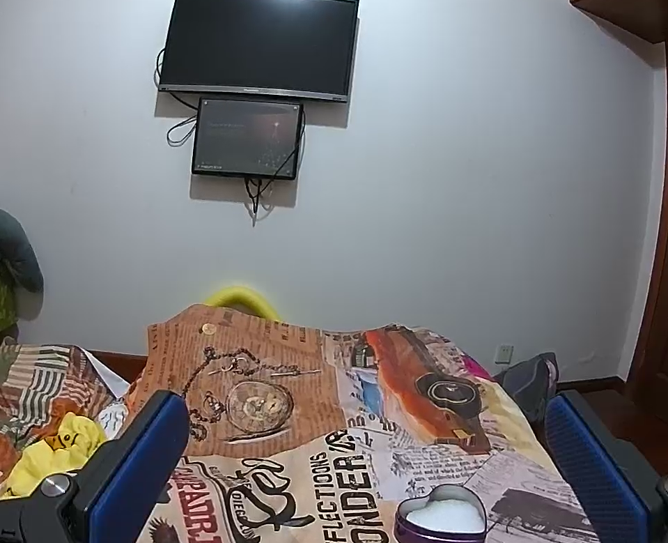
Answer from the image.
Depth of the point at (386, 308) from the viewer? About 1.74 metres
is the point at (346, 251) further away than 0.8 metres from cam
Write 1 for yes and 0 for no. 1
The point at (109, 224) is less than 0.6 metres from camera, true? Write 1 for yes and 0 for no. 0
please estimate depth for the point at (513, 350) About 1.88 metres
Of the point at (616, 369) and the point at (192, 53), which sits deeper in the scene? The point at (616, 369)
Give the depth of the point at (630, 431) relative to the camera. About 1.56 metres
